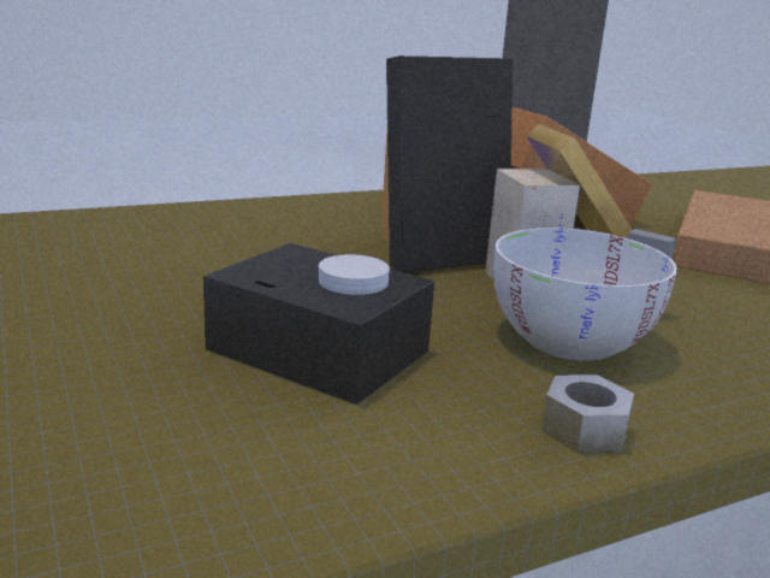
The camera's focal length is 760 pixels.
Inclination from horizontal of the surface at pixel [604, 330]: 73°
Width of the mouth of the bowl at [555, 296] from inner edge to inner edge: 4.0in
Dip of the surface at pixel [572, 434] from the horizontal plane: 90°
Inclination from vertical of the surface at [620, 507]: 0°
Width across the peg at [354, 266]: 1.5in
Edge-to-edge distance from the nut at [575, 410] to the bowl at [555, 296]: 1.5in
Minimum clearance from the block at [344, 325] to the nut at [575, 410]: 3.3in
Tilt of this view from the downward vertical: 69°
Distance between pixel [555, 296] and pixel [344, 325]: 4.7in
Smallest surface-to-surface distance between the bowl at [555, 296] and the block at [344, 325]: 1.6in
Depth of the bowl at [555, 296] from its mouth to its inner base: 2.1in
